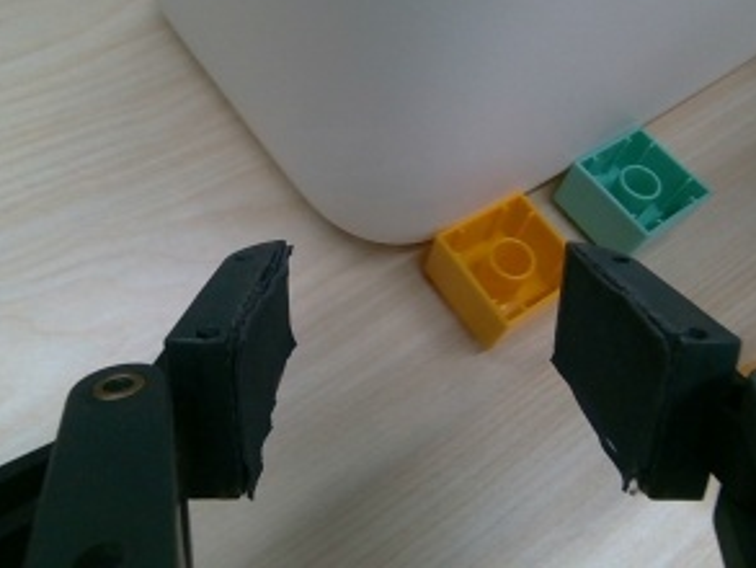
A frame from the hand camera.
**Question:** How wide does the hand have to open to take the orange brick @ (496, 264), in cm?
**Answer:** I'd put it at 3.7 centimetres.

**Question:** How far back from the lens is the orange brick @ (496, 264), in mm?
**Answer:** The camera is 159 millimetres from the orange brick @ (496, 264).

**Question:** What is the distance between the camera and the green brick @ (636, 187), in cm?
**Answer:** 17.9 centimetres.

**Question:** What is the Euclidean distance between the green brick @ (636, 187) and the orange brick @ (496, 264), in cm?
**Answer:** That's roughly 5.8 centimetres.

